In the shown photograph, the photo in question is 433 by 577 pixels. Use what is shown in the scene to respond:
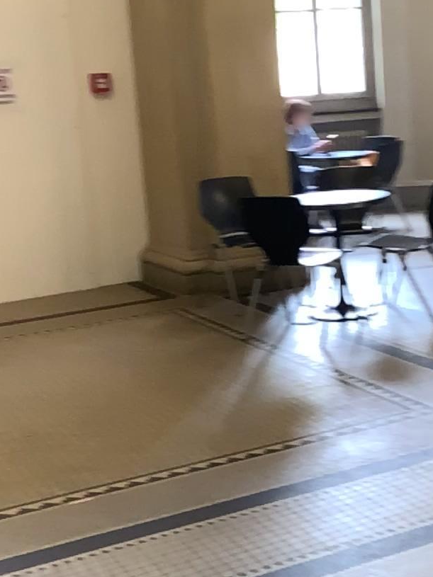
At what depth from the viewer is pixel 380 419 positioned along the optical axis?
469 cm

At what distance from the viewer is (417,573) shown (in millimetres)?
3261

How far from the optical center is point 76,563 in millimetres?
3574

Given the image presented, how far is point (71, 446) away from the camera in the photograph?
4704 millimetres
